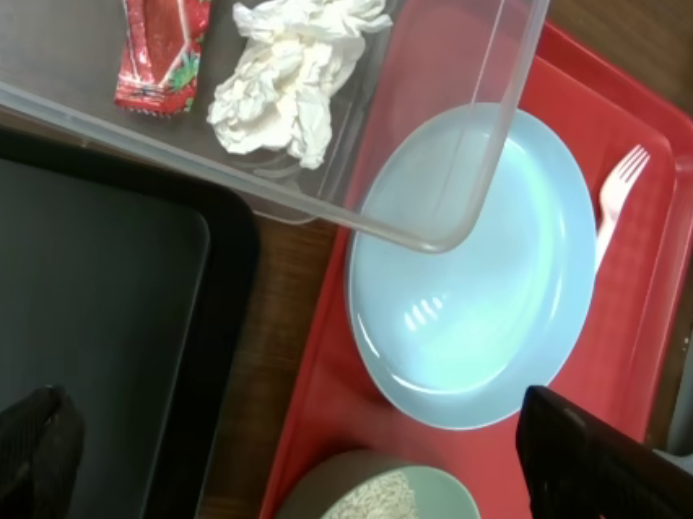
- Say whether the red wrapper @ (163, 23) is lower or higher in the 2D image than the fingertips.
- higher
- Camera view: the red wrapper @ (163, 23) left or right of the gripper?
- left
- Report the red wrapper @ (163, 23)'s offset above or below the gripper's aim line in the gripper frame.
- 0.053 meters up
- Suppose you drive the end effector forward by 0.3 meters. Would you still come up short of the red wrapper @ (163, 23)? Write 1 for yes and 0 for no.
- 0
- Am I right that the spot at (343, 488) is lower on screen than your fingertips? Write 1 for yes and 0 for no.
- 1
